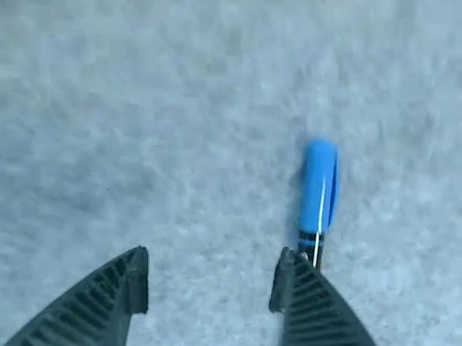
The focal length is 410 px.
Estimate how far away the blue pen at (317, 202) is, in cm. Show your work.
True size: about 1.5 cm
Edge pixels: (301, 201), (336, 205)
Size in pixels = sqrt((336 - 301)^2 + (205 - 201)^2) = 35 px
Distance from the camera = focal length * true size / size in pixels = 410 * 1.5 / 35 = 17.6 cm
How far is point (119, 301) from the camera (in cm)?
10.8
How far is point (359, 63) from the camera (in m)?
0.187
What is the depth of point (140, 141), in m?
0.184
